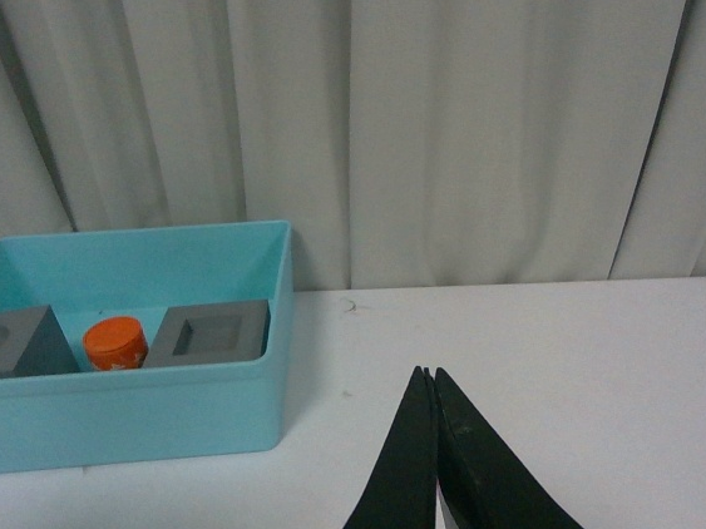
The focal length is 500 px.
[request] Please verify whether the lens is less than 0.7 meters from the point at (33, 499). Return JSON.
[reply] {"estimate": true}
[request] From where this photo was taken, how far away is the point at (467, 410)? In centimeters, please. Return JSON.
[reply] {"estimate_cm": 8.3}
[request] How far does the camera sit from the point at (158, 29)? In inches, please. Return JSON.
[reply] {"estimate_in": 17.5}
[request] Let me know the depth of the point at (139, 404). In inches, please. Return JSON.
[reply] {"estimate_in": 14.3}
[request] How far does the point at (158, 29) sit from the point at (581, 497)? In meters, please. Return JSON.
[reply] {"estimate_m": 0.519}
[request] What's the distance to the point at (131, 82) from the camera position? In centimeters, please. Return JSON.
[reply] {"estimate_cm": 48.5}
